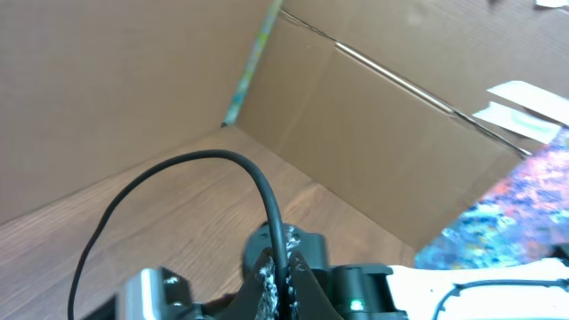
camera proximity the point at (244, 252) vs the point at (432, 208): the point at (244, 252)
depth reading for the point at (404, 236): 0.998 metres
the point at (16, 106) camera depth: 0.438 metres
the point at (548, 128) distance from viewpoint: 0.723 metres
